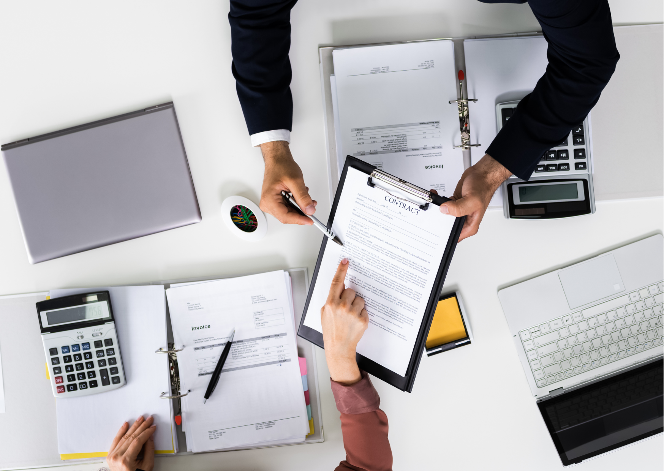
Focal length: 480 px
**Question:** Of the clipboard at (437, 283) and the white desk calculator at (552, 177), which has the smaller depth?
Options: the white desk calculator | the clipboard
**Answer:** the clipboard

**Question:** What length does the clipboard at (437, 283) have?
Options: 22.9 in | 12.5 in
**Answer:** 12.5 in

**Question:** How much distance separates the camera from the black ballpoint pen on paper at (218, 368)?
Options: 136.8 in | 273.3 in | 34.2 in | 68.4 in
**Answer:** 34.2 in

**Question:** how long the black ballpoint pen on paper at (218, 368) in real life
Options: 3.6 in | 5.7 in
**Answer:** 5.7 in

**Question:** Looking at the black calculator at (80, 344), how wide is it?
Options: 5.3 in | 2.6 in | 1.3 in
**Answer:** 5.3 in

